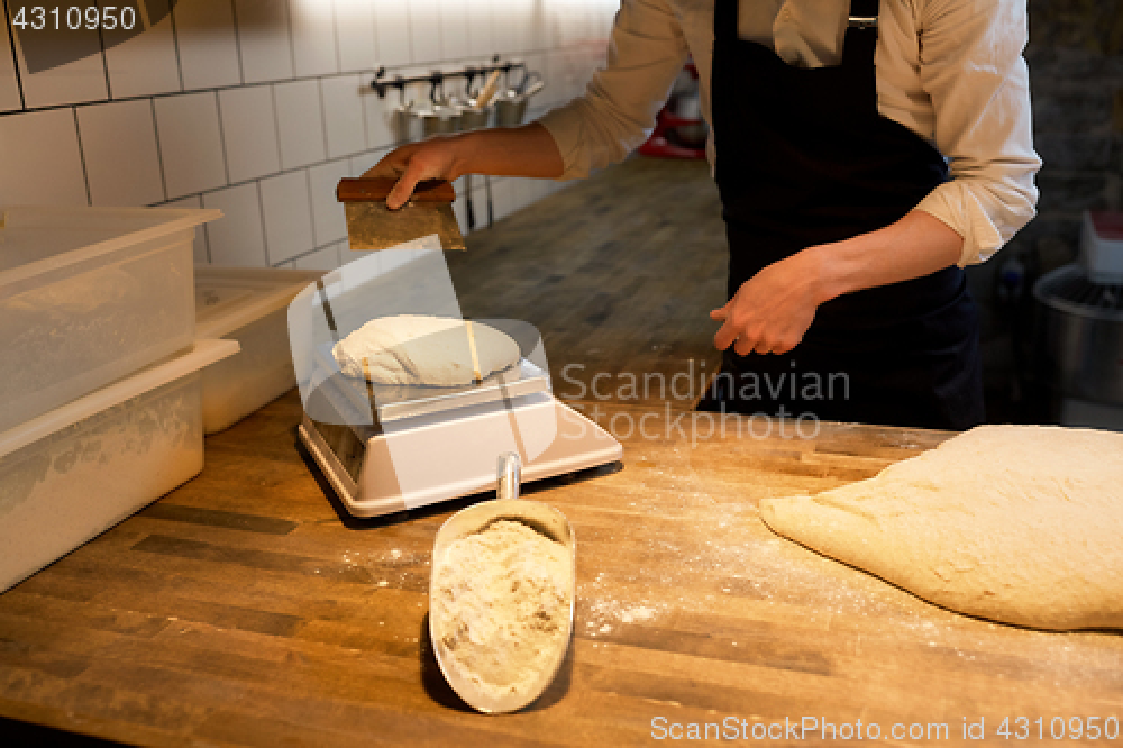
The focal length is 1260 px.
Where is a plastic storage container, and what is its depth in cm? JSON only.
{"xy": [254, 331], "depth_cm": 149.6}
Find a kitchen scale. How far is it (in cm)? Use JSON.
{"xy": [425, 418], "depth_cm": 126.5}
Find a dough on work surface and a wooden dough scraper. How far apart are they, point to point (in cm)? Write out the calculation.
Dough on work surface: at (423, 351), depth ≈ 128.5 cm
Wooden dough scraper: at (400, 221), depth ≈ 140.2 cm
Difference in the image plane ≈ 15.2 cm
Depth difference = 140.2 − 128.5 = 11.7 cm
Distance = √(difference in the image plane² + depth difference²) = √(15.2² + 11.7²) = 19.2 cm
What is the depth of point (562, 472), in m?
1.320
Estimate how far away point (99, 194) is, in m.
1.529
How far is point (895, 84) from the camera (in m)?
1.455
